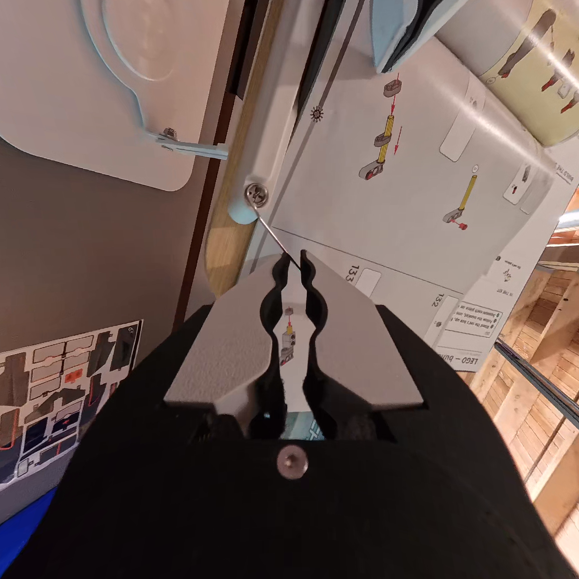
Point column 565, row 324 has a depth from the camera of 338.1 centimeters.
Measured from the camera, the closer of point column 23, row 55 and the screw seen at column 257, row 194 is the screw seen at column 257, row 194.
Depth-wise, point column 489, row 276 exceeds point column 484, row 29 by 11.2 centimeters.
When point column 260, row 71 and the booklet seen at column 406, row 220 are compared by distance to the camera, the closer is point column 260, row 71.
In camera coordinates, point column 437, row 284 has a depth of 20.1 centimeters.
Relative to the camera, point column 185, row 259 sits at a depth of 35.5 centimeters.
